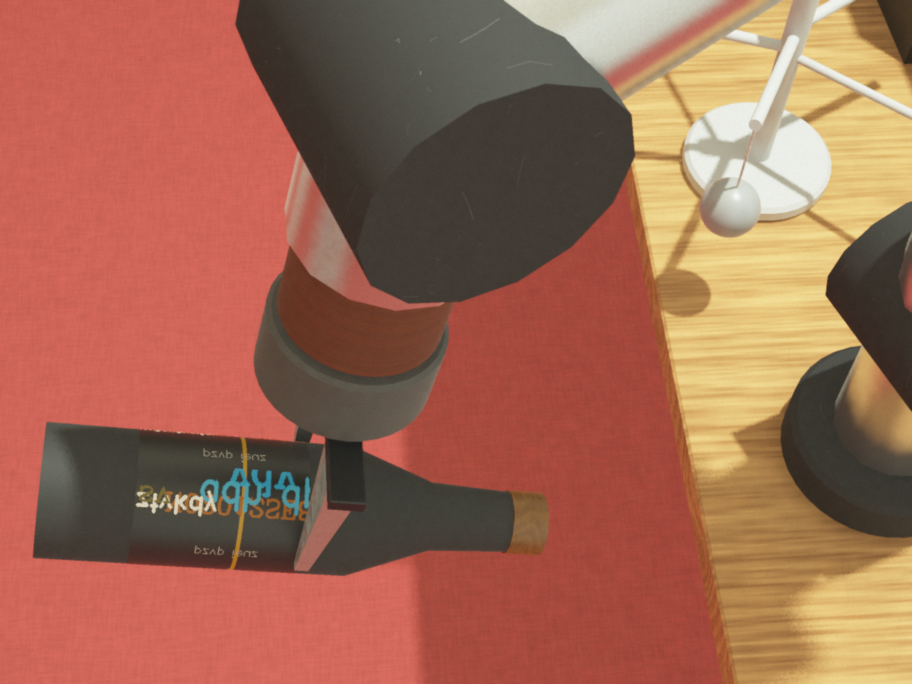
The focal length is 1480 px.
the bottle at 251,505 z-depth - 64.5 cm
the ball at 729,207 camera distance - 94.8 cm
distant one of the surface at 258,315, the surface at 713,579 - the surface at 258,315
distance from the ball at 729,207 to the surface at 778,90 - 13.2 cm
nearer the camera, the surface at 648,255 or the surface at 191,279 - the surface at 648,255
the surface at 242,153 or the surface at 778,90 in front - the surface at 778,90
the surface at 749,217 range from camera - 95.2 cm
